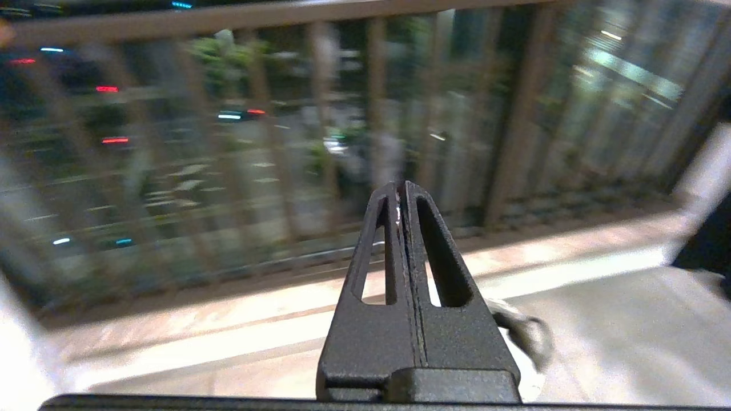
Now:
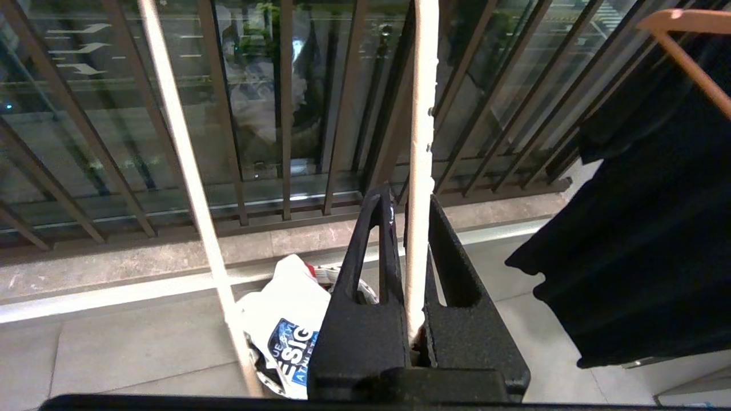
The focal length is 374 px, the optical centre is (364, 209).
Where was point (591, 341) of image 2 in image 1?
out of view
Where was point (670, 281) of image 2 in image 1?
out of view
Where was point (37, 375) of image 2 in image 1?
out of view
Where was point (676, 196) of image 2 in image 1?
out of view
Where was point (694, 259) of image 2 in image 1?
out of view
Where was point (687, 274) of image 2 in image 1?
out of view
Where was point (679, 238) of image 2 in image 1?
out of view
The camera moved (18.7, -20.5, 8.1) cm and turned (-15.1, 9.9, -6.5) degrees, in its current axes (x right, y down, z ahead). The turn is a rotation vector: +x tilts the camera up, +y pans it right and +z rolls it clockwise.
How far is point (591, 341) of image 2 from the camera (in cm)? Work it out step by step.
Match in image 1: out of view, so can't triangulate
Depth ≈ 83.2 cm
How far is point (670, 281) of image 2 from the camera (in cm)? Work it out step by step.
Match in image 1: out of view, so can't triangulate
Depth ≈ 65.0 cm
